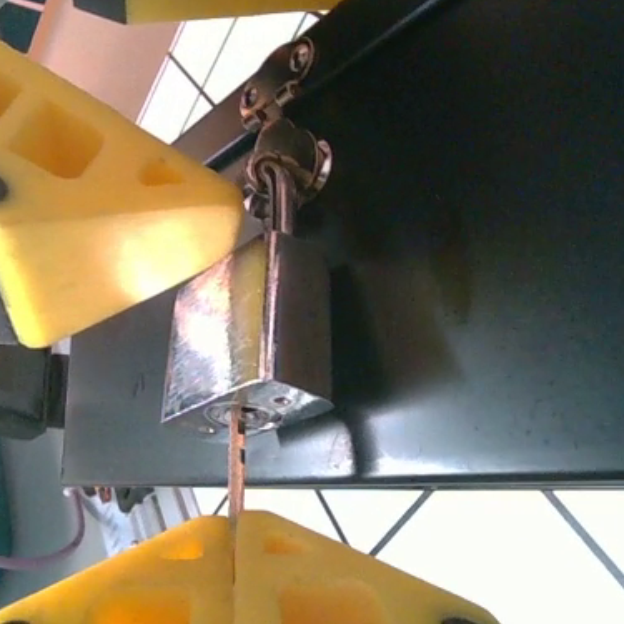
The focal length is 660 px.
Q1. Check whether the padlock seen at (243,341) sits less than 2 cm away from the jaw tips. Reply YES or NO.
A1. NO

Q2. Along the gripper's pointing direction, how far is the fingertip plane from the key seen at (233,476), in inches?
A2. Approximately 0.4 in.

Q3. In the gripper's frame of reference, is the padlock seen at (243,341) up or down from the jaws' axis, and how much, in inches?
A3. Up by 0.9 in.

